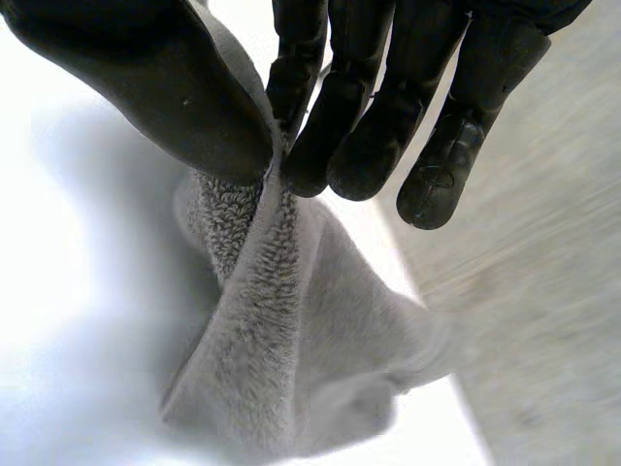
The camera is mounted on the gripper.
Operator: What's the z-distance of the spot at pixel (x=574, y=226) from the camera?
Robot: 0.509 m
Operator: Is the distance from the camera to the spot at pixel (x=546, y=332) greater than the distance to the spot at pixel (x=526, y=104)? (yes/no)
Robot: No
Operator: Looking at this photo, what's the depth of the spot at pixel (x=584, y=327)?
Robot: 0.480 m
Operator: What is the distance between the camera and the spot at pixel (x=470, y=376)?
Robot: 0.558 m
Operator: I'd like the distance from the camera to the spot at pixel (x=566, y=251).
Robot: 0.510 m
Operator: Could you check if the spot at pixel (x=570, y=67) is closer to the camera than 0.3 m? (yes/no)
Robot: No
Operator: The spot at pixel (x=526, y=104) and the spot at pixel (x=470, y=376): distance?
Robot: 0.421 m
